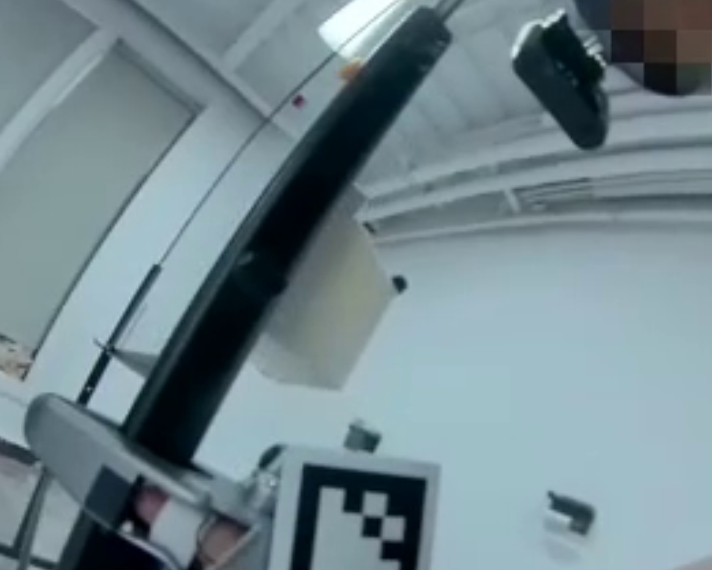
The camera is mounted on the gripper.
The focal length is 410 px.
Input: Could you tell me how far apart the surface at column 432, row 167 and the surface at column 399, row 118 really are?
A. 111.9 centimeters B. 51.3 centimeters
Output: B
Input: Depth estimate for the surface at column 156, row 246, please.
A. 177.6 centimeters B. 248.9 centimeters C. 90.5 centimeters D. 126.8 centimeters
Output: B
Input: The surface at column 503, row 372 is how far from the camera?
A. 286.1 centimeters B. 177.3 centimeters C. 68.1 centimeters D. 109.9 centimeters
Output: B
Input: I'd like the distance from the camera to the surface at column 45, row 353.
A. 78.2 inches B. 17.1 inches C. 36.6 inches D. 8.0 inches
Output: A
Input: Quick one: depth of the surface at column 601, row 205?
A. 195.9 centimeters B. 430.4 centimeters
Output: A
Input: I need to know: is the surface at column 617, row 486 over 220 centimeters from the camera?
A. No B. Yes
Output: A
